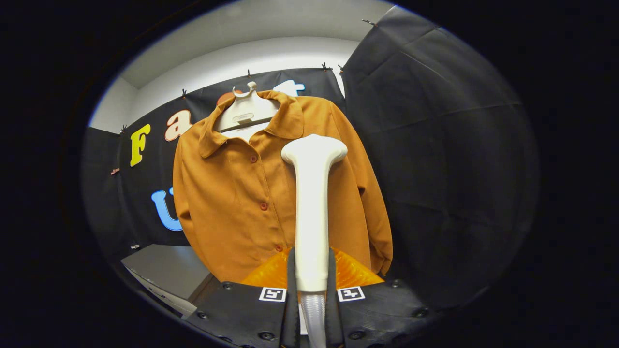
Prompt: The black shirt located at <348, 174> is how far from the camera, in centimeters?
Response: Not visible

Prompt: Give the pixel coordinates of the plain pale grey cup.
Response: No plain pale grey cup in view

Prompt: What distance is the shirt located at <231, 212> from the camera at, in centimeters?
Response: 28.0 centimeters

